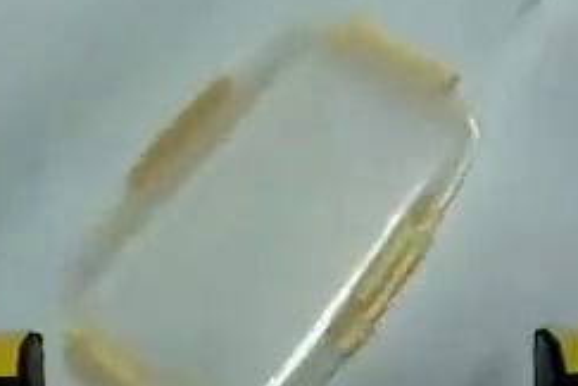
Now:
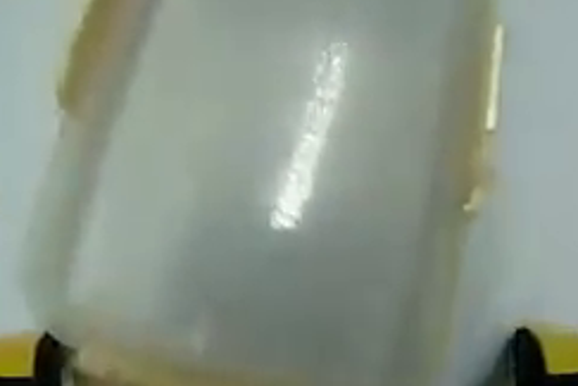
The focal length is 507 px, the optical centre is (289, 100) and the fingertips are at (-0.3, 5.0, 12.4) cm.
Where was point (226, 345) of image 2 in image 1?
[164, 368]
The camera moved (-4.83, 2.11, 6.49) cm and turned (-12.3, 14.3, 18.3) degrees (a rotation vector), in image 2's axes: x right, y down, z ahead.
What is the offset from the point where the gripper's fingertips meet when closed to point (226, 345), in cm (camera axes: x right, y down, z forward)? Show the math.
Same point in image 1: (164, 368)
Lens distortion: noticeable, but triangulation still works here
Corrected for the turn = (164, 368) rotated by (12.3, -14.3, -18.3) degrees = (115, 300)
Shift in x = 115 − 226 = -111 px
Pixels from centre = 115 − 289 = -174 px
Depth = (focal length × move right − pixels from centre × move ahead) / shift = (507 × (-4.83) − (-174) × 6.49) / (-111) = (-2448.81 − (-1129.26)) / (-111) = -1319.55 / (-111) = 11.9 cm
Right of the camera ≈ -1.6 cm
Down from the camera ≈ 6.3 cm
From the fingertips = (right, down, depth) − fingertips = (-1.6, 6.3, 11.9) − (-0.3, 5.0, 12.4) = (-1.3, 1.3, -0.5) cm
Would the fingertips close on that exact spot? maybe
